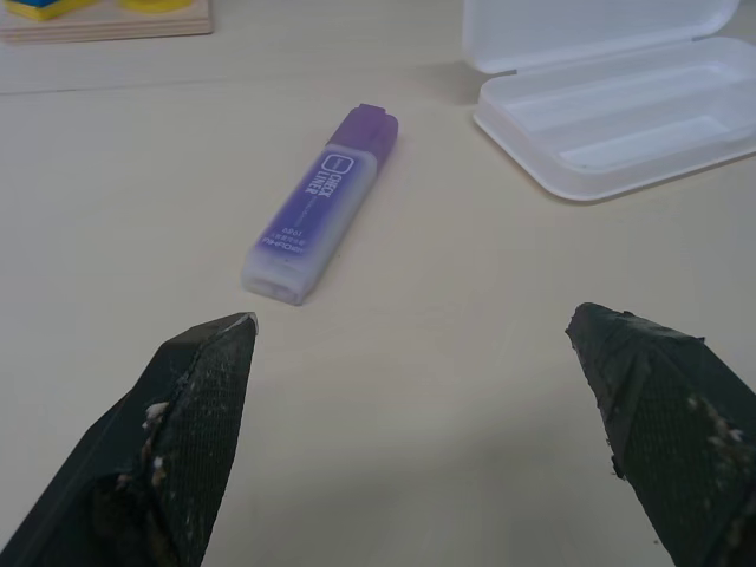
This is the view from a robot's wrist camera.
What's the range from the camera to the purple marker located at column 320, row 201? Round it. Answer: Depth: 18 cm.
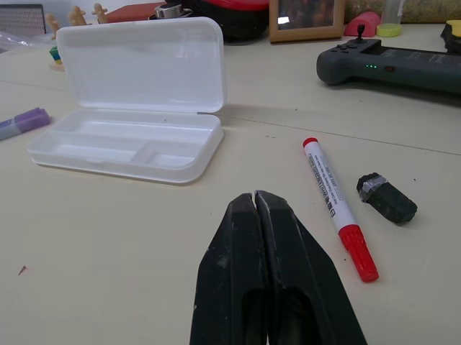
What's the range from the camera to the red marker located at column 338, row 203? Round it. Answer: Depth: 19 cm.
